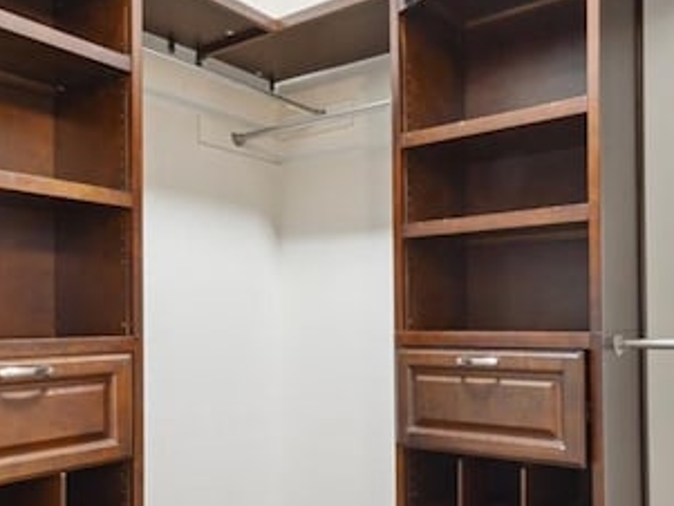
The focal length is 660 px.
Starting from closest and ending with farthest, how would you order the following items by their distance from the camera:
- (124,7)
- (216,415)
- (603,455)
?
1. (603,455)
2. (124,7)
3. (216,415)

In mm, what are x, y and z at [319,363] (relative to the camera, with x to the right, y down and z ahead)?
(-67, 453, 2608)

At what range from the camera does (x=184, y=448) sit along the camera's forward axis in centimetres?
232

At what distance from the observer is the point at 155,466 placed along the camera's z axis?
223cm

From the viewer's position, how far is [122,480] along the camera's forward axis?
1.69 metres

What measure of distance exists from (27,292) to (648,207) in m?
1.79

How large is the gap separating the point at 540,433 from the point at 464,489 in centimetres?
31

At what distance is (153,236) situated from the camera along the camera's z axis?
91.3 inches

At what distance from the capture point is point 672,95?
1.89m

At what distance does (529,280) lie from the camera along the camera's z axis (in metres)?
2.00

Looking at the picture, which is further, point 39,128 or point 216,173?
point 216,173

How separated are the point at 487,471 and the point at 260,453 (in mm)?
1047

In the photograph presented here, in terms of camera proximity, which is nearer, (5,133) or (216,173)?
(5,133)

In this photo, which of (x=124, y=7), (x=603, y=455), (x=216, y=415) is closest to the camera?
(x=603, y=455)

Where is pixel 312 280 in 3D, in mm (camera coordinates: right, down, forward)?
(-92, 124, 2661)

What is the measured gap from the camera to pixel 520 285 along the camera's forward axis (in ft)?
6.61

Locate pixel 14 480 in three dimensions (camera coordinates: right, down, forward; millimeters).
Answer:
(-711, 510, 1460)

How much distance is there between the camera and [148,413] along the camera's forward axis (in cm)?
223

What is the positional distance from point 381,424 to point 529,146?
1130 mm

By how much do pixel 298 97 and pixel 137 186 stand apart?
1.17 metres

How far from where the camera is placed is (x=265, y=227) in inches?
108

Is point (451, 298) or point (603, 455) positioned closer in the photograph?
point (603, 455)

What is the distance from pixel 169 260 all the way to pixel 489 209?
1114mm
